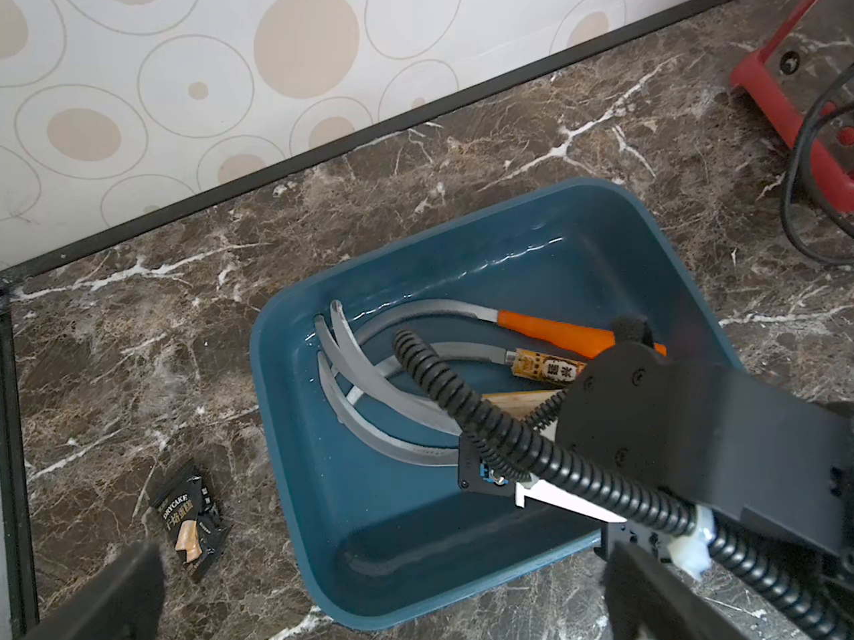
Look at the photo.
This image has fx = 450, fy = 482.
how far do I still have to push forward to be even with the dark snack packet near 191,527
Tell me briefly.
The dark snack packet near 191,527: 20 centimetres.
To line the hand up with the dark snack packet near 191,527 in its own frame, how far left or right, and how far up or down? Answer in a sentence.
You'd move 16 centimetres to the left and 23 centimetres down.
